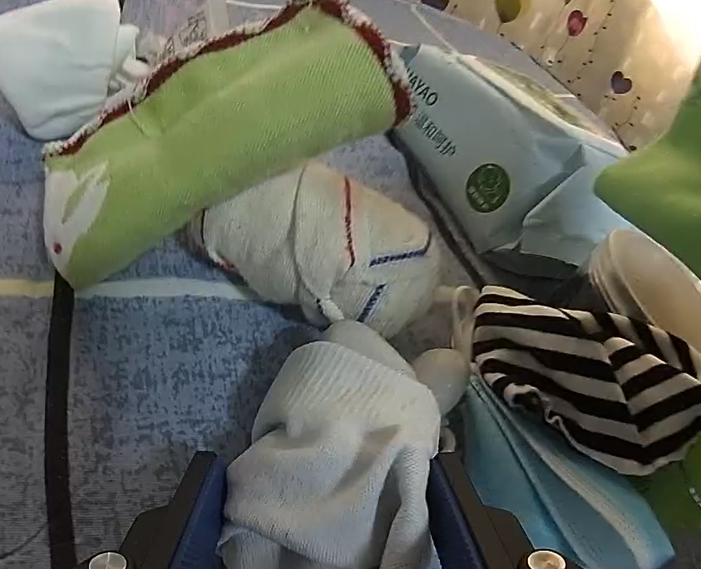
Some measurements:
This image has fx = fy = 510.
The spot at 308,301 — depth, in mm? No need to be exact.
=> 151
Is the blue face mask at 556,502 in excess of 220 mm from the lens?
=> No
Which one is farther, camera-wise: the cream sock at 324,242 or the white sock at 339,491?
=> cream sock
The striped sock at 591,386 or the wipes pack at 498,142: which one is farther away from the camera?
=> wipes pack
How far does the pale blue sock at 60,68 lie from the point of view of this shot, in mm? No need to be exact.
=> 166
